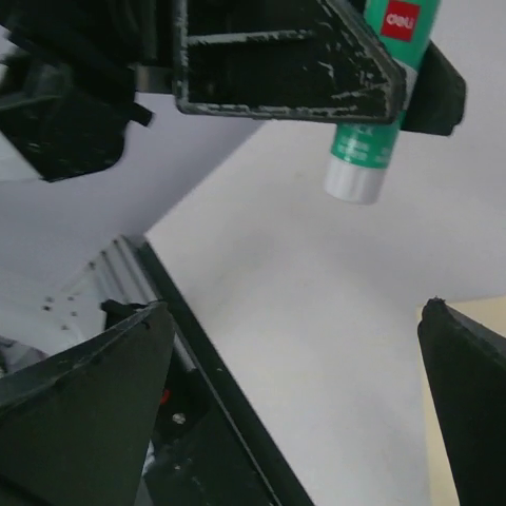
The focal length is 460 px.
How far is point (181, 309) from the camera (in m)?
0.671
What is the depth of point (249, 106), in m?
0.150
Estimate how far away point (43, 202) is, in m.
0.730
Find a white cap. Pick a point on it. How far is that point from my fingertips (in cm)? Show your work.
Where the fingertips would meet: at (296, 311), depth: about 14.9 cm
White cap: at (353, 183), depth: about 13.9 cm
Forward = object depth - fingertip depth = 13.9 - 14.9 = -1.0 cm
Right of the fingertips: about 1.8 cm
Down from the fingertips: about -4.0 cm
Straight-line distance = sqrt(forward^2 + right^2 + down^2) = sqrt((-1.0)^2 + 1.8^2 + (-4.0)^2) = 4.5 cm
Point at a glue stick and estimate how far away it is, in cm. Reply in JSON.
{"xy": [400, 20], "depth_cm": 11.9}
